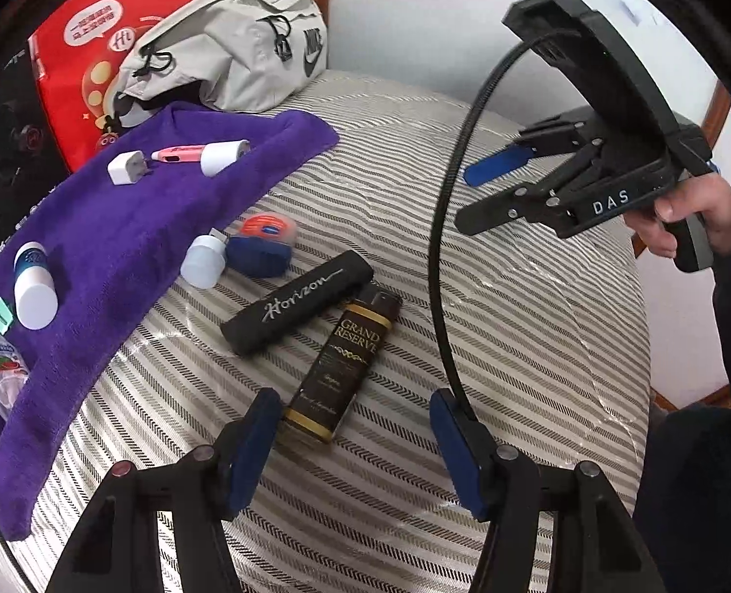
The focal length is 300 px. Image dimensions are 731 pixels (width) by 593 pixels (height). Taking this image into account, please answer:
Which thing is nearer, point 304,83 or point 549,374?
point 549,374

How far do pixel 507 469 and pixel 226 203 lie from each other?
0.19 m

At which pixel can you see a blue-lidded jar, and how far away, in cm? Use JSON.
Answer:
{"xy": [263, 245], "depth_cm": 14.4}

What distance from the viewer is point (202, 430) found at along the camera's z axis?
0.353 ft

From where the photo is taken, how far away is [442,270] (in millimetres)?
167

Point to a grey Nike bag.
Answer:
[234, 51]

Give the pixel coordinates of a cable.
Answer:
[434,280]

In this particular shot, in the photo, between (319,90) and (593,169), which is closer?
(593,169)

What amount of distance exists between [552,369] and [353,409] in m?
0.11

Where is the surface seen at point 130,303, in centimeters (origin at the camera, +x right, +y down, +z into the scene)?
(-12.2, 0.1, 12.1)

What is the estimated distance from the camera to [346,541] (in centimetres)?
8.8

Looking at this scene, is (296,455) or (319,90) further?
(319,90)

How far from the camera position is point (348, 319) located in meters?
0.13

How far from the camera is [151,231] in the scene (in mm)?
122

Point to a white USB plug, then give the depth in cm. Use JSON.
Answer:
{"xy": [204, 266], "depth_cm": 13.7}

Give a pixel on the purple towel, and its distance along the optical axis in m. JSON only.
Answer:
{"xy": [116, 232], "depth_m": 0.165}

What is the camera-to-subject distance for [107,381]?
0.11 metres

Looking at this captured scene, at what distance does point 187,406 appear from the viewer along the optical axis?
0.11 meters

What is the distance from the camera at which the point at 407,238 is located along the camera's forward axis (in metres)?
0.18

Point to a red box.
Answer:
(97, 51)

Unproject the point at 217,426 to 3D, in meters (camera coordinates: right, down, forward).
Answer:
(-0.064, 0.056, 0.110)

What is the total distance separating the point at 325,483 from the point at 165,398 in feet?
0.28

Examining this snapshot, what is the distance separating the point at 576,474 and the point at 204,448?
0.11 metres
